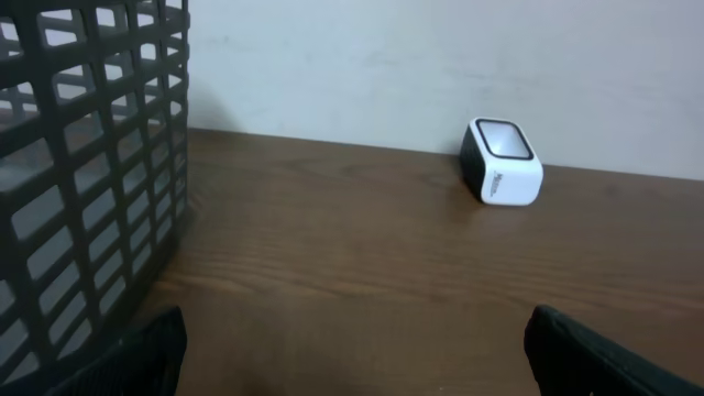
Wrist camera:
how much sideways and how much vertical for the gripper to target the basket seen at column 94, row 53
[millimetres] Roughly is fine. -> left: 123; up: 60
45 millimeters forward along the gripper axis — would that still leave it short of the basket? (Y/N) -> Y
